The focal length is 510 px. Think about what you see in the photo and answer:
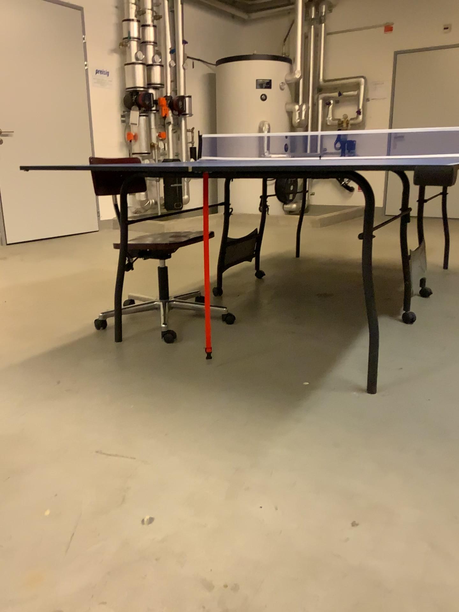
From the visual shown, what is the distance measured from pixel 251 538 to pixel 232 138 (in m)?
2.43

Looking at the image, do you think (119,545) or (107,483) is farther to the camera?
(107,483)

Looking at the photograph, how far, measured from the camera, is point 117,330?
226 centimetres

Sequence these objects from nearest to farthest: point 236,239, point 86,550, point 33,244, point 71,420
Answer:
point 86,550 → point 71,420 → point 236,239 → point 33,244

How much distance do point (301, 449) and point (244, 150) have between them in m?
1.98

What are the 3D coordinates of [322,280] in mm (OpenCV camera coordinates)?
(606, -126, 3268)

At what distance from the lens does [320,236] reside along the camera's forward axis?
4.74 metres

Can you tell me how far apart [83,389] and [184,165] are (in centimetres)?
84

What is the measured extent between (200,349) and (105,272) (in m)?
1.69

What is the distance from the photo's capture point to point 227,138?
9.86ft

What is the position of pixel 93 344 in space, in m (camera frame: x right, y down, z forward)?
(-0.58, 0.19, 2.18)

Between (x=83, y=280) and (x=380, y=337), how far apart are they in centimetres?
200

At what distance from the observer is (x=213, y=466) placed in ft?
4.31

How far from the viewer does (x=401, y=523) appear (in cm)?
110

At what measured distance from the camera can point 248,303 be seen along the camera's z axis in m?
2.78

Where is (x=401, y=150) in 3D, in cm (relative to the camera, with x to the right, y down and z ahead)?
(87, -75, 256)

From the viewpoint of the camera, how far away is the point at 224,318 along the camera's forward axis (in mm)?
2525

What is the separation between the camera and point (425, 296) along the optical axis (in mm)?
2729

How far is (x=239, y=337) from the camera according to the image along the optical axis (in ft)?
7.41

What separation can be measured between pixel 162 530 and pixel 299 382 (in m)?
0.84

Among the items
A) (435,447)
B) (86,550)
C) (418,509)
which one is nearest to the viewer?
(86,550)

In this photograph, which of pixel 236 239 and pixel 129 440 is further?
pixel 236 239

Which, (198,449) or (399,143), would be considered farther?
(399,143)
